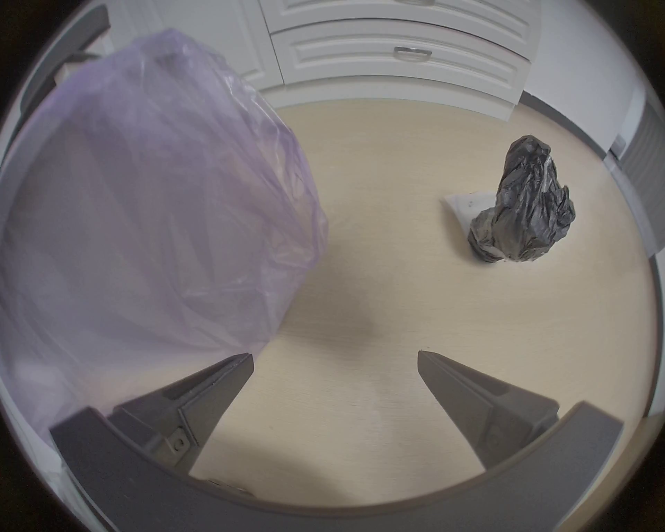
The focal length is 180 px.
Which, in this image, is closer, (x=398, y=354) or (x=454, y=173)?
(x=398, y=354)

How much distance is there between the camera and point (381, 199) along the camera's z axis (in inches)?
10.63

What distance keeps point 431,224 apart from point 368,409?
256mm

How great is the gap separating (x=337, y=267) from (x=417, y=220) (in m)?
0.139

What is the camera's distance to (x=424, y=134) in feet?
1.110

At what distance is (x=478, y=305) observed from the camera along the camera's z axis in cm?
18.9

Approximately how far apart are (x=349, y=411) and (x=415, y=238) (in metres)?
0.233

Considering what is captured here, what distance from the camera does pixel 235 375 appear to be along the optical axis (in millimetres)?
69

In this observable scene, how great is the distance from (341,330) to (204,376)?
0.542 ft

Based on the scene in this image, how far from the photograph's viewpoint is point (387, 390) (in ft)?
0.556

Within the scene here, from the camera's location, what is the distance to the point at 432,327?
0.189 metres

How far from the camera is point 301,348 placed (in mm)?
201

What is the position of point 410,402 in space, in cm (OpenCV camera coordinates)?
(8.6, 15.0, 16.0)

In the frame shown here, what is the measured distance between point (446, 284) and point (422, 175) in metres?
0.202

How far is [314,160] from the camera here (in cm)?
33.3

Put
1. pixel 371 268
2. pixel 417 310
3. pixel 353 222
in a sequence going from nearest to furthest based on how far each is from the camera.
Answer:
pixel 417 310, pixel 371 268, pixel 353 222

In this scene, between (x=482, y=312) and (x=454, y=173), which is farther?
(x=454, y=173)

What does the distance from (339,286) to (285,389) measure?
0.468 ft

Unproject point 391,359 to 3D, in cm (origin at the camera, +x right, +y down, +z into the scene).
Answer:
(6.7, 10.4, 18.3)

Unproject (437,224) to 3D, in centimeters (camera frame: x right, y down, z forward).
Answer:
(15.6, -6.3, 24.0)

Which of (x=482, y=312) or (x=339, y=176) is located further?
(x=339, y=176)

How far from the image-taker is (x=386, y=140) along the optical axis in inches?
13.25

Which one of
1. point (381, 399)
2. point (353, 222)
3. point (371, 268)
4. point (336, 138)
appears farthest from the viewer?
point (336, 138)
